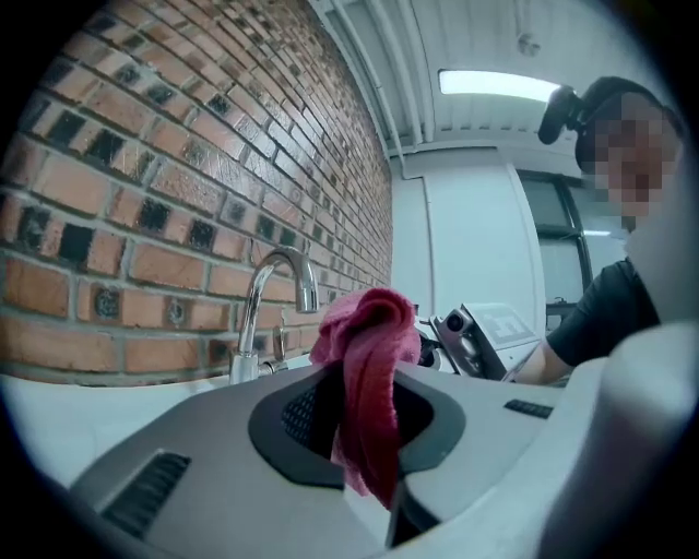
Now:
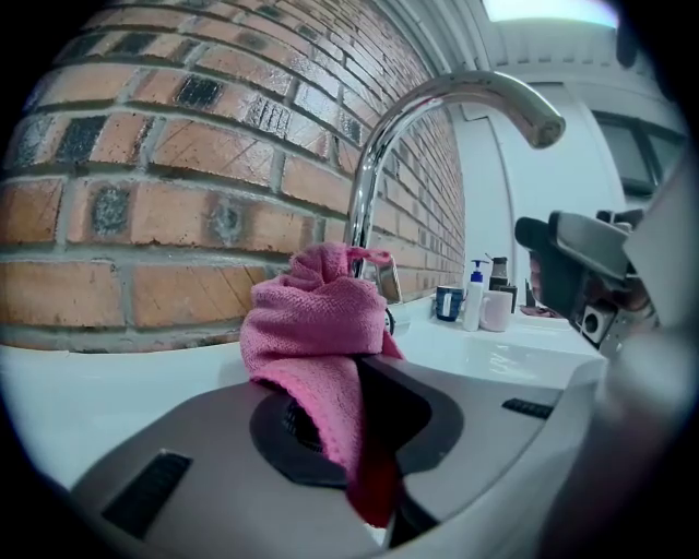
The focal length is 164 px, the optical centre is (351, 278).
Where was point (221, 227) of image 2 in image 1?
[173, 317]
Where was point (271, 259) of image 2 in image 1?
[202, 333]
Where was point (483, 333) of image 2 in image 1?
hidden
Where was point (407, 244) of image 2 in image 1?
hidden
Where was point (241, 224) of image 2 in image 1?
[184, 314]
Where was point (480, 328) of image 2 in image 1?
hidden
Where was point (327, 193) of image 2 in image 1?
[240, 286]
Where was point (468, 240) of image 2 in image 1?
[393, 285]
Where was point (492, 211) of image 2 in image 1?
[414, 260]
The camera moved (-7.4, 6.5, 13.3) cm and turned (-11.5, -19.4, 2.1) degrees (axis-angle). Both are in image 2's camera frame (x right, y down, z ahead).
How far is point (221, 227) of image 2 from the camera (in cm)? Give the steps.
In image 1: (173, 317)
Lens distortion: too large to triangulate
Depth by eye ≈ 11.4 cm
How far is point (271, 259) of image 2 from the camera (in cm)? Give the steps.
In image 1: (202, 333)
Lens distortion: too large to triangulate
Depth by eye ≈ 15.1 cm
